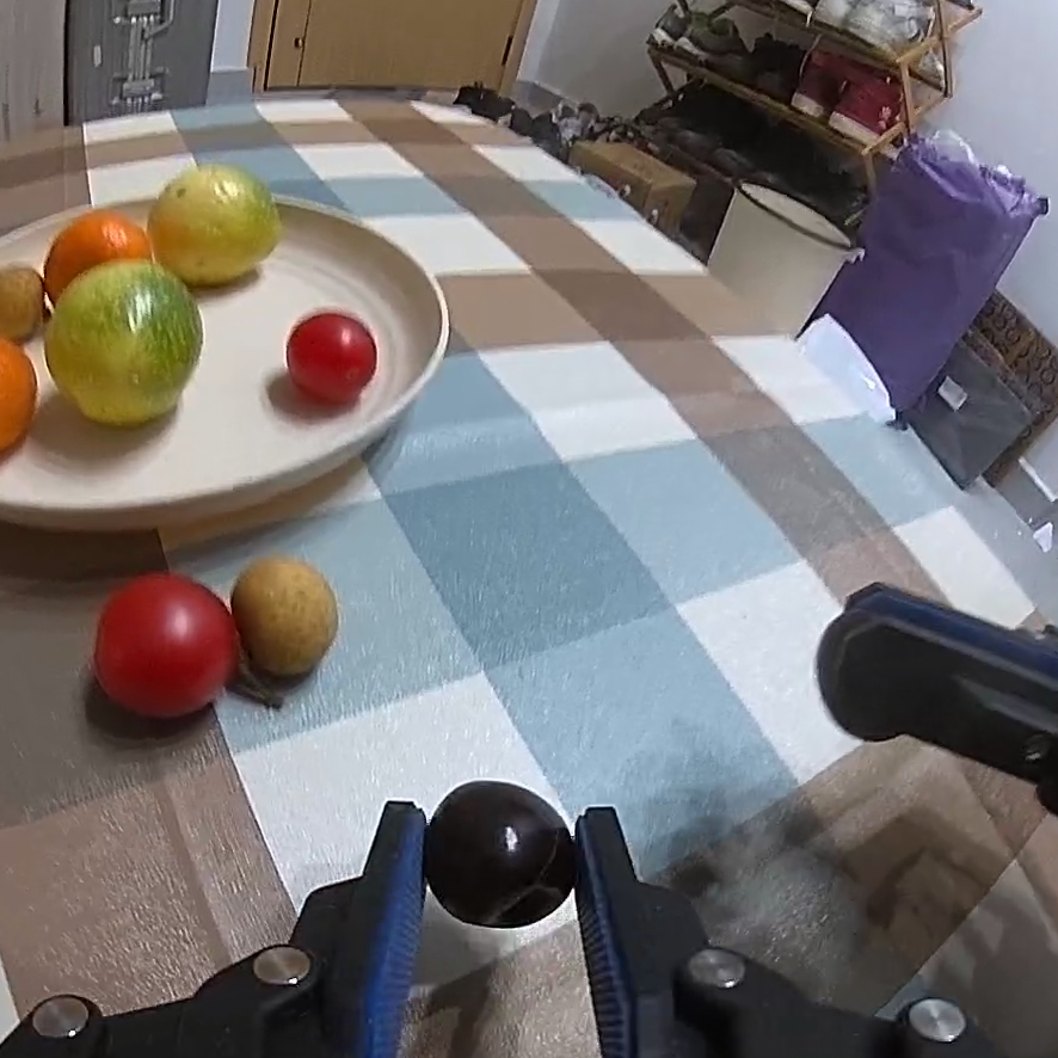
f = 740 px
The true width of the tan round fruit located at (283, 615) is 23 mm.
Taking depth into account, the purple bag located at (936, 246) and the dark plum located at (499, 869) are 1370 mm apart.
The camera's distance to the tan round fruit located at (283, 615) comes out to 155 mm.
The vector from the tan round fruit located at (283, 615) to the red tomato located at (331, 356) has a length of 96 mm.
Ranking the dark plum located at (499, 869) and the purple bag located at (936, 246) by depth, the farther comes out as the purple bag.
